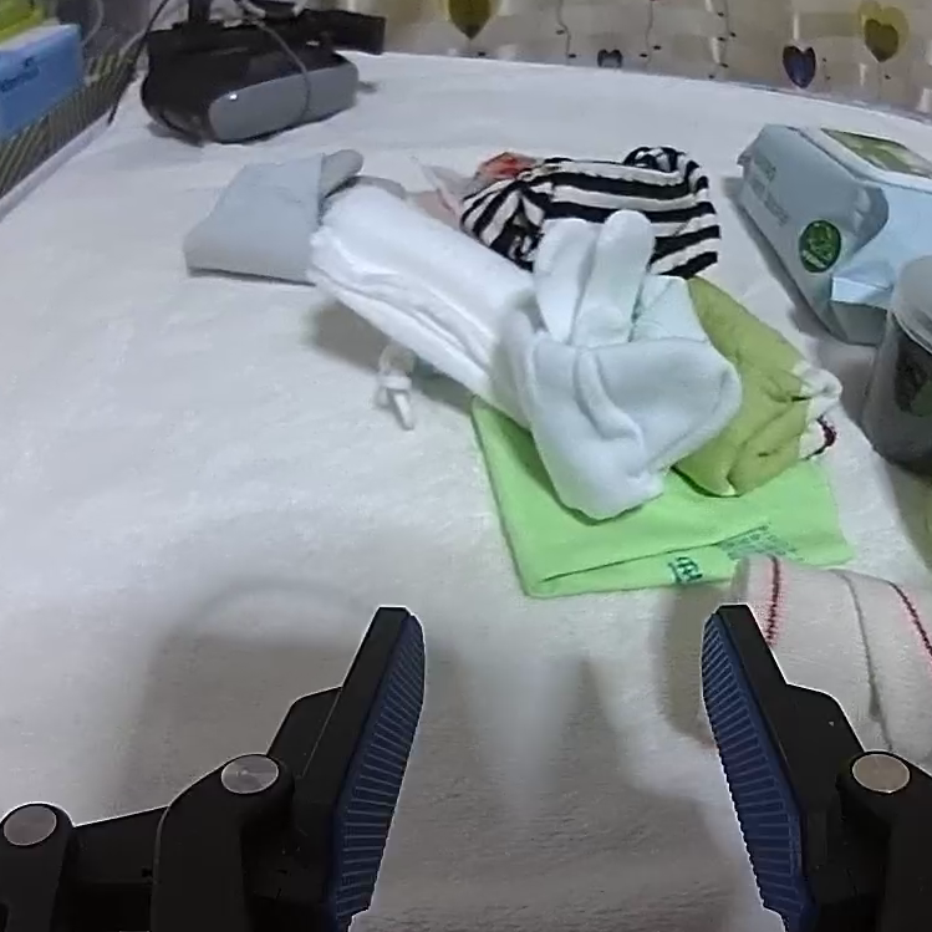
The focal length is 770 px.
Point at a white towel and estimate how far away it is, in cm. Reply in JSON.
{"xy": [619, 376], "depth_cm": 19.3}
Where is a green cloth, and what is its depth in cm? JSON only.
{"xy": [763, 438], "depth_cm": 22.6}
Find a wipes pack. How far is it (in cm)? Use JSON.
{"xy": [846, 208], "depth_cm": 30.2}
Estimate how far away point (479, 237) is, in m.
0.253
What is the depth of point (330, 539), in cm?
21.4
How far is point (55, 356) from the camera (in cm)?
26.6
